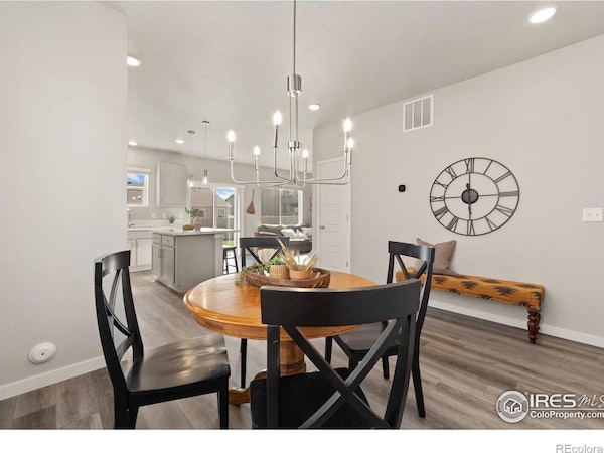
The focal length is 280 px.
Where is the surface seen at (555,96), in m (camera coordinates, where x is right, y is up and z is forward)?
(2.40, 1.24, 2.70)

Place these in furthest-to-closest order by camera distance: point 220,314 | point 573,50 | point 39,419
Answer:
point 573,50 > point 39,419 > point 220,314

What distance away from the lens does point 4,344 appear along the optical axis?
1.69 meters

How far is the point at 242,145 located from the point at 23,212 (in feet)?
15.3

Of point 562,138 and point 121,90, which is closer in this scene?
point 121,90

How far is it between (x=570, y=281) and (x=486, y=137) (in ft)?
5.32

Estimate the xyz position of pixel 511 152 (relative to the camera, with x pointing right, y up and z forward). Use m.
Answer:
(2.17, 0.77, 2.95)

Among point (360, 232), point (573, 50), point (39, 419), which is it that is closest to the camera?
point (39, 419)

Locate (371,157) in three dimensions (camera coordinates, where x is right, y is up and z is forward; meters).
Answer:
(1.02, 1.01, 4.15)

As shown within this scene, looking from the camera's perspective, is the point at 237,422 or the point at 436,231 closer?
the point at 237,422

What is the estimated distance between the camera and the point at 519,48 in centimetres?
265

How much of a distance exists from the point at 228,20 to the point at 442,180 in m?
2.81

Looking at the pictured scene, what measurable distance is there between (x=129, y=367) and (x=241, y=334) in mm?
624

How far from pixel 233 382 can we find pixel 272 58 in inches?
111

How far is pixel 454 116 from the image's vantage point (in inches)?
132

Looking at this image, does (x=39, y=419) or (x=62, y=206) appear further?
(x=62, y=206)

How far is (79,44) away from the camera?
193cm

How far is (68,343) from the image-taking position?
1911 millimetres

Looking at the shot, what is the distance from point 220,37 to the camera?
2406 mm

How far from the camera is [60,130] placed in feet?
6.09

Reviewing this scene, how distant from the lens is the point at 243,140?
222 inches

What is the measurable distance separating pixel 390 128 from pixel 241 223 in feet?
17.4

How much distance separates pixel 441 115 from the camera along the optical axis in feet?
11.3
